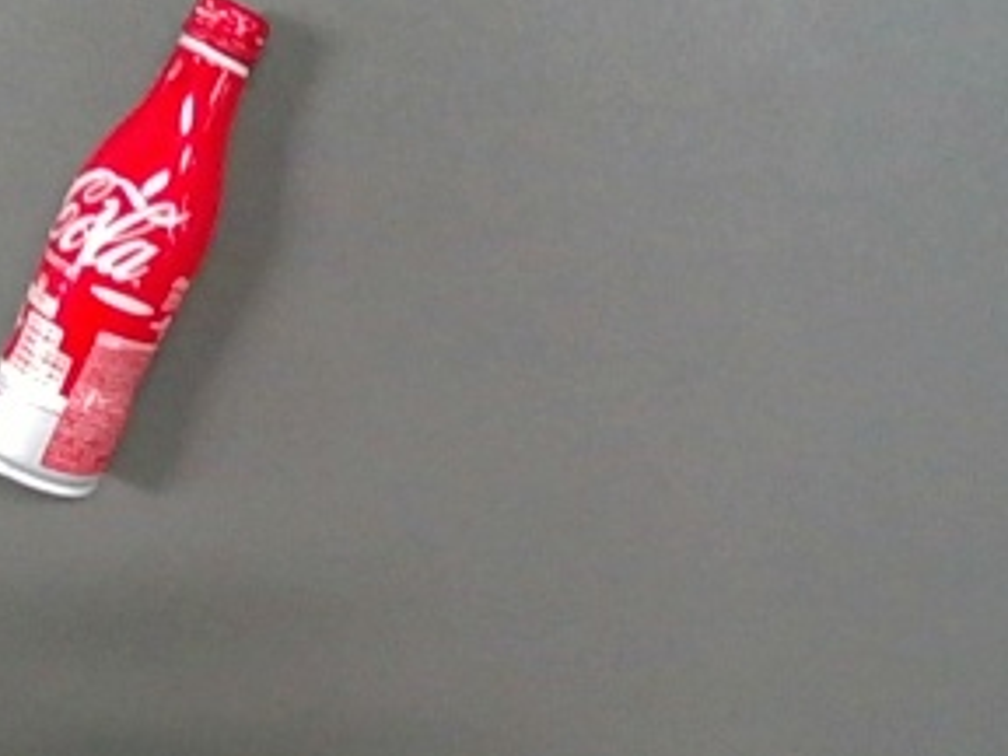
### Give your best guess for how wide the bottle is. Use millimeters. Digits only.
50

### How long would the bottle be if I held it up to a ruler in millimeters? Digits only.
185

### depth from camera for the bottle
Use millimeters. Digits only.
463

